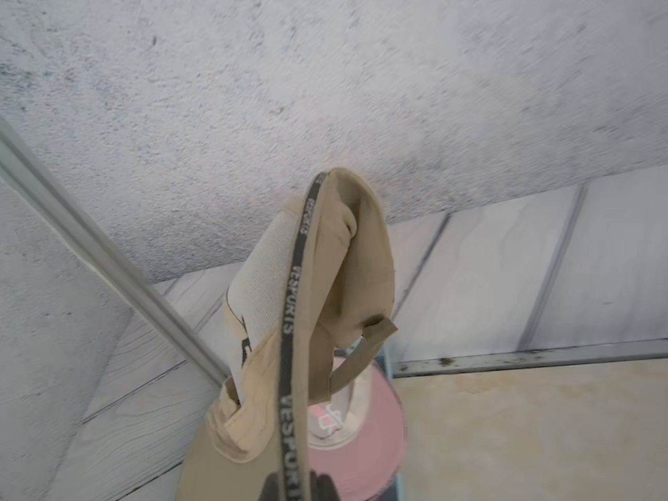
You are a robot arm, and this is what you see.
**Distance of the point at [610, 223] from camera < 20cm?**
nope

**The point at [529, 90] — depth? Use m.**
0.340m

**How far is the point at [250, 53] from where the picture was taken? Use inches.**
12.9in

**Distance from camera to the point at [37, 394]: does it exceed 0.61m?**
nope

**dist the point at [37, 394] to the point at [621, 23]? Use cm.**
65.8cm

